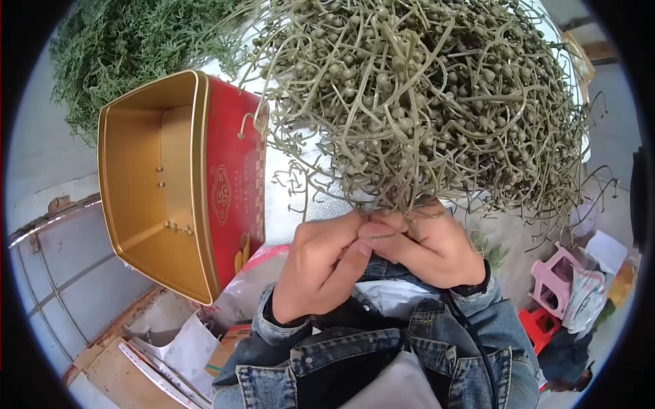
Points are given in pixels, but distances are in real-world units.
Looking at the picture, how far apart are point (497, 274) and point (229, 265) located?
1389 mm

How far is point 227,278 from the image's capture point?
164 mm

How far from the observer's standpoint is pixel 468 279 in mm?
155

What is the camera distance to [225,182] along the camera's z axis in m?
0.15

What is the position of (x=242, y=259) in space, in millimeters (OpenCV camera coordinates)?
(-84, 59, 193)

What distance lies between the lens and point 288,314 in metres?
0.21

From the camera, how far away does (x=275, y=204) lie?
239mm

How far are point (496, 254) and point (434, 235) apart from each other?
4.103 feet

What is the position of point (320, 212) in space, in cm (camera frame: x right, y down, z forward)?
(-0.7, 1.4, 23.6)

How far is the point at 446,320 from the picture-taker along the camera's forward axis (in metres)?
0.22

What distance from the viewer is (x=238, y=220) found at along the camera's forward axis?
179mm

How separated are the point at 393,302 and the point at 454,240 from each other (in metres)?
0.24

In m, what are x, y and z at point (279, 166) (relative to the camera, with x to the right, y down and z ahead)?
(-0.053, -0.037, 0.226)

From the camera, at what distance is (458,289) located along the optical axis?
0.20 metres

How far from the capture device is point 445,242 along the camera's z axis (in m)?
0.14

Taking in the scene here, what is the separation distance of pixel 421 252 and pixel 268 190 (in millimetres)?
173
